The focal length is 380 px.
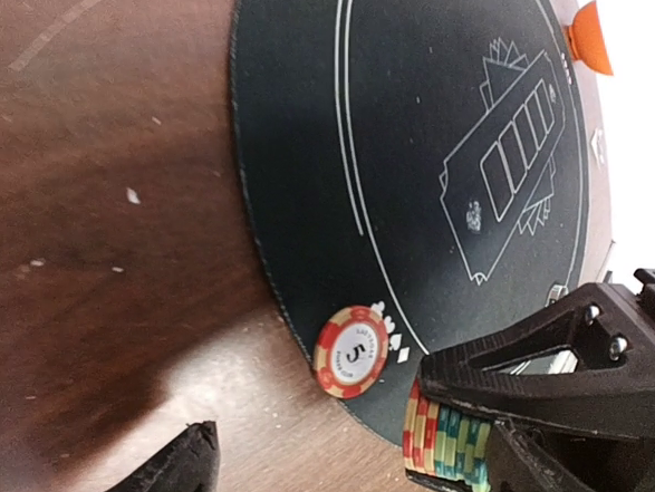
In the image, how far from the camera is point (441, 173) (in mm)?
188

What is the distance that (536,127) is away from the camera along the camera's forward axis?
0.917 feet

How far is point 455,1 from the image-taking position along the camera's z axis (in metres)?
0.196

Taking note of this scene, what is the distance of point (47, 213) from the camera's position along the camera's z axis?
0.275 feet

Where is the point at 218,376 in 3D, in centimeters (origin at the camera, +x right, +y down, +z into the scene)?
(-3.8, 4.4, 11.9)

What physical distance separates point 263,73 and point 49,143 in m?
0.074

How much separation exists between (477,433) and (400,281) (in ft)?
0.285

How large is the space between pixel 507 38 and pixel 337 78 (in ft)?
0.647

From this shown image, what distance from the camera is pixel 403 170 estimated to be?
169 millimetres

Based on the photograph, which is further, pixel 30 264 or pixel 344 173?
pixel 344 173

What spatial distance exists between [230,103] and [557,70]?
0.385 meters

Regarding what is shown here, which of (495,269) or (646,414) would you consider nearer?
(646,414)

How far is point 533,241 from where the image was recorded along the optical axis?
0.279m

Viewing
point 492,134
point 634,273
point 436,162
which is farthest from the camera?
point 492,134

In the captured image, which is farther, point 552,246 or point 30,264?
point 552,246

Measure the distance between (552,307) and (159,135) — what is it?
14.4 centimetres

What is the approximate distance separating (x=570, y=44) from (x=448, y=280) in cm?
44.5

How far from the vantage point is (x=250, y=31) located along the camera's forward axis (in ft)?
0.381

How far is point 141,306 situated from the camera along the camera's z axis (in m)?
0.102

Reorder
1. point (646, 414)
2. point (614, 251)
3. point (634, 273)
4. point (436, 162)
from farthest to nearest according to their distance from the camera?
1. point (614, 251)
2. point (436, 162)
3. point (634, 273)
4. point (646, 414)

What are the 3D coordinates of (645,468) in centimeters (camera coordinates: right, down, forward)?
(9.3, 6.6, 6.9)

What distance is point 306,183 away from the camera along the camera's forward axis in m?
0.136

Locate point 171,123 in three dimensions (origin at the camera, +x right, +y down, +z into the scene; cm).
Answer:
(-4.8, -3.8, 10.5)
